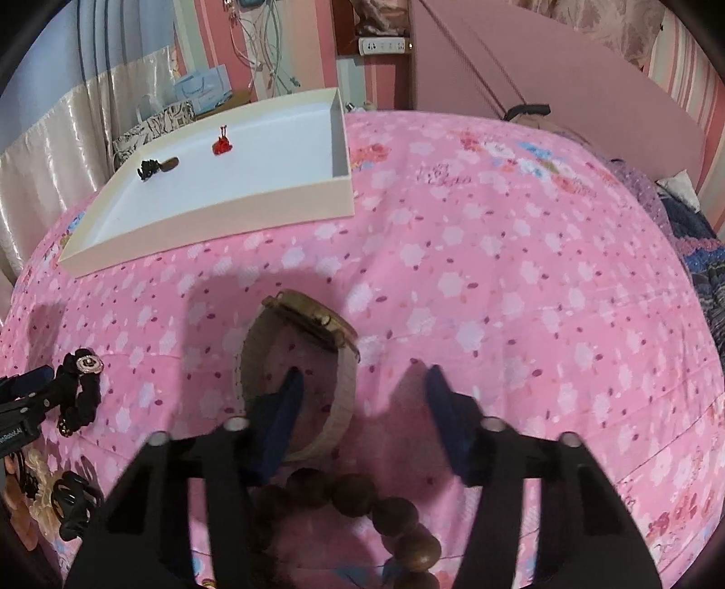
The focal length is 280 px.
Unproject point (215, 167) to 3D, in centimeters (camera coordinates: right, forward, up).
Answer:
(-16.5, 25.6, 14.4)

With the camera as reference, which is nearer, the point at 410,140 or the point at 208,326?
the point at 208,326

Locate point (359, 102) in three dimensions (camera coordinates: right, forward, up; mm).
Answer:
(-14, 802, 675)

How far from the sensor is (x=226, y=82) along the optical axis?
2.134 ft

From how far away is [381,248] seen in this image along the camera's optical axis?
171mm

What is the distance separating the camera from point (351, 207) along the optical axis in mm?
184

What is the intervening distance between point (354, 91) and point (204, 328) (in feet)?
3.110

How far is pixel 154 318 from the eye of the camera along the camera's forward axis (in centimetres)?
15.5

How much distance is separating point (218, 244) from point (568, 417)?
0.824 feet

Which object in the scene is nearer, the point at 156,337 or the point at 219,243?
the point at 156,337

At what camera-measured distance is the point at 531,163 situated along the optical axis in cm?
21.8

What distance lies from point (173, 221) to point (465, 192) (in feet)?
0.725

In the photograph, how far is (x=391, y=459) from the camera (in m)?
0.107

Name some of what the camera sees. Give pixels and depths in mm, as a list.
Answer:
- watch (313,357): 137 mm

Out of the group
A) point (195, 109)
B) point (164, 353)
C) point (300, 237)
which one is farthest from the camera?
point (195, 109)

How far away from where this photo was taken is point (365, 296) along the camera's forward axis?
0.505ft

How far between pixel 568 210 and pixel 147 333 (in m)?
0.339

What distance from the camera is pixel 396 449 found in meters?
0.110
